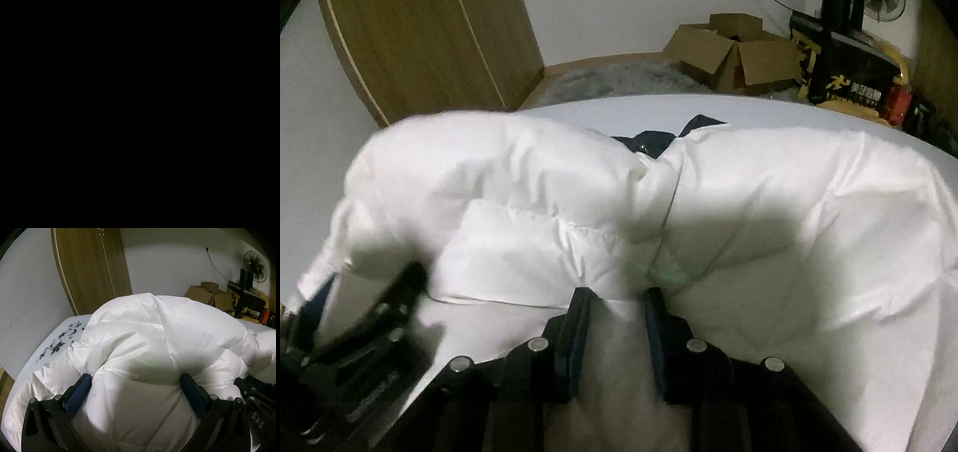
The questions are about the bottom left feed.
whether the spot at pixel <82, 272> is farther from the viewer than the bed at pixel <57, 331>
Yes.
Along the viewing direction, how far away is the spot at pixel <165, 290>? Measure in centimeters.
The camera is 136.4 cm from the spot at pixel <165, 290>.
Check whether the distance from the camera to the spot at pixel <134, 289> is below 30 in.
No.
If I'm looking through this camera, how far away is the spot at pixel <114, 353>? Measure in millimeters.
That's 113 mm.
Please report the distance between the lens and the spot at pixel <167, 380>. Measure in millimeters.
Its depth is about 105 mm.
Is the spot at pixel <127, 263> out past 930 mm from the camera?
Yes.
